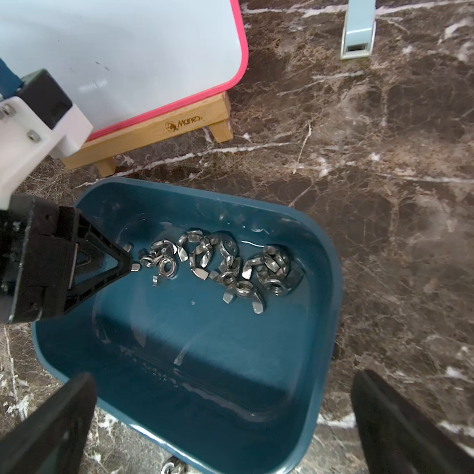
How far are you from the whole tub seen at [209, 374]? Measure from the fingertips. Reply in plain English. 15.4 cm in a straight line.
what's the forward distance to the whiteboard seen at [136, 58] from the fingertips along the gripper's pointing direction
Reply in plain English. 21.3 cm in the pointing direction.
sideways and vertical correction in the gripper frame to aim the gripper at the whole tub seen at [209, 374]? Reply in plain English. To center the whole tub seen at [209, 374] on the tool axis, the gripper moves 0.9 cm to the left and 11.8 cm down.
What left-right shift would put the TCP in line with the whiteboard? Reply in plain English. 7.5 cm to the left, more or less.
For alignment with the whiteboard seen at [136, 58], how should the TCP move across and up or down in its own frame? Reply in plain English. To line the gripper up with the whiteboard seen at [136, 58] in its own frame, it should move 7.5 cm to the left and 11.6 cm up.
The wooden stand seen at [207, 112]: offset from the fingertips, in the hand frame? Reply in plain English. Move 1.3 cm to the left, 7.5 cm up and 20.2 cm forward.
